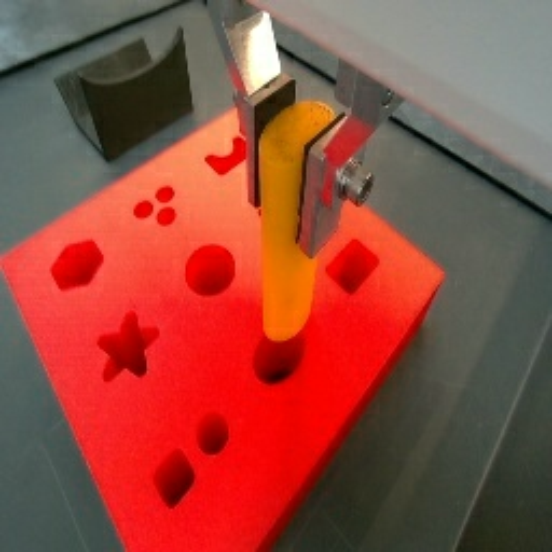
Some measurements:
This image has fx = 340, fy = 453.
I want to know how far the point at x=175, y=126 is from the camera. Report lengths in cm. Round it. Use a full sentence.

Seen from the camera, the point at x=175, y=126 lies at a depth of 41 centimeters.

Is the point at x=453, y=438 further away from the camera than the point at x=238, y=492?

Yes

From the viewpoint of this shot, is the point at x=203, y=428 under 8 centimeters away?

No

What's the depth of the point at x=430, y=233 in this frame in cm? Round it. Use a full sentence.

The point at x=430, y=233 appears at a camera distance of 33 centimeters.

